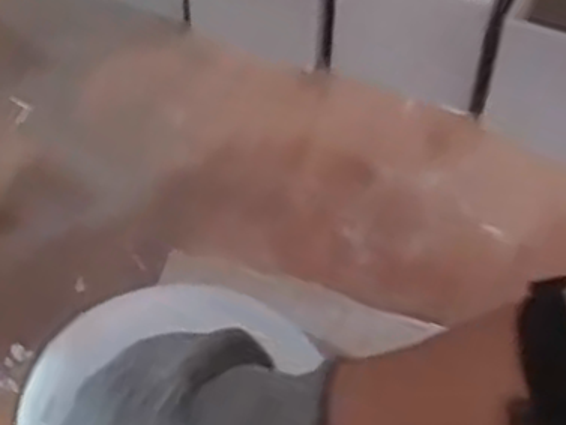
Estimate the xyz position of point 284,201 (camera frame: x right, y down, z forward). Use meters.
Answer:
(0.001, -0.008, 0.759)

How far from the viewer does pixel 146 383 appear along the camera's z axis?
430 mm

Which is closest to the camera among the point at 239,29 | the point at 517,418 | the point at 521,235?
the point at 517,418

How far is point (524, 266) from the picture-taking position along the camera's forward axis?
0.724 metres

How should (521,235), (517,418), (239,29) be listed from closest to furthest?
(517,418)
(521,235)
(239,29)

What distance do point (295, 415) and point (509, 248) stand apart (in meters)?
0.336

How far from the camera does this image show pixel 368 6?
0.763 m

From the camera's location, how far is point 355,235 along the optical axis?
733 millimetres

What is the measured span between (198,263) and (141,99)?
0.555 feet

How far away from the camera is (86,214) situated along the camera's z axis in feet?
2.483

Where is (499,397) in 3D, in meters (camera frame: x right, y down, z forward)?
(0.078, 0.067, 0.404)

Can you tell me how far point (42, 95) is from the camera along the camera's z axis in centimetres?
82.0

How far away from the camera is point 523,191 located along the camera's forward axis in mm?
758

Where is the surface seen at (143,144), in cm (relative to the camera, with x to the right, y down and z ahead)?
(-10.8, -5.2, 79.8)

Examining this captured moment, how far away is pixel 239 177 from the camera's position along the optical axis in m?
0.776

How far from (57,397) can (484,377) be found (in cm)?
26.7

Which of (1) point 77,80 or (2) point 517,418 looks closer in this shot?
(2) point 517,418

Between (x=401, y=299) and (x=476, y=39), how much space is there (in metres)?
0.201

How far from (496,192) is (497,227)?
2.8cm

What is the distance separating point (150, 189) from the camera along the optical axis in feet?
2.528

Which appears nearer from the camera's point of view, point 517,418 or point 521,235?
point 517,418

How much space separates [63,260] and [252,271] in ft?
0.446
